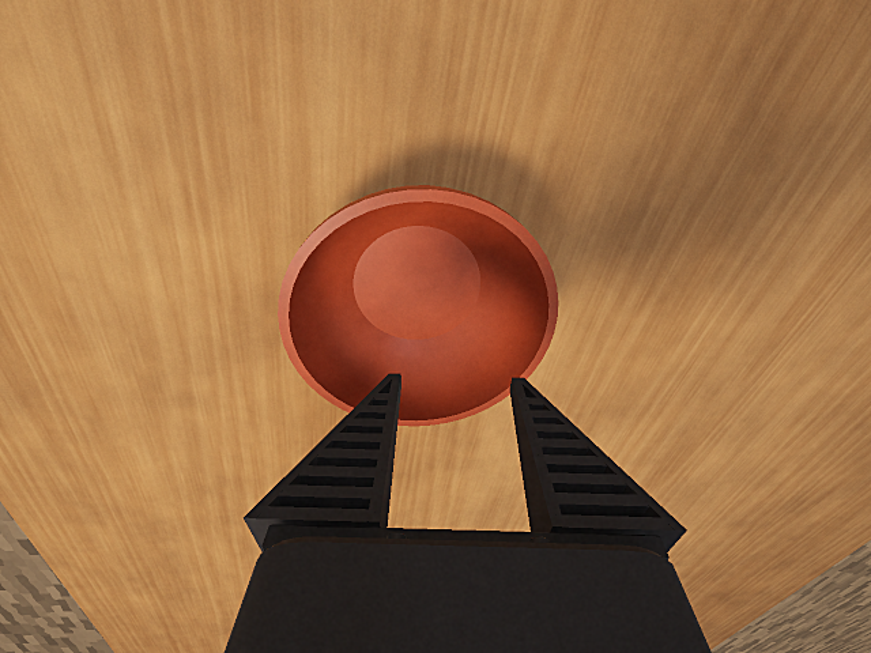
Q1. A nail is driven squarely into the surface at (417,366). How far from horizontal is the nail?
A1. 41 degrees.

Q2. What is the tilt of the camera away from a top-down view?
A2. 34 degrees.

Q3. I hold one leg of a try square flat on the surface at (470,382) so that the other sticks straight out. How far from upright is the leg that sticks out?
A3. 69 degrees.

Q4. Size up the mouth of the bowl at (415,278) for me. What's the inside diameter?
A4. 4.9in.

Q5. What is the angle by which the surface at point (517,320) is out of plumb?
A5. 29 degrees.

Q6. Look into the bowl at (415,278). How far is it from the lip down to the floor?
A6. 1.8in.

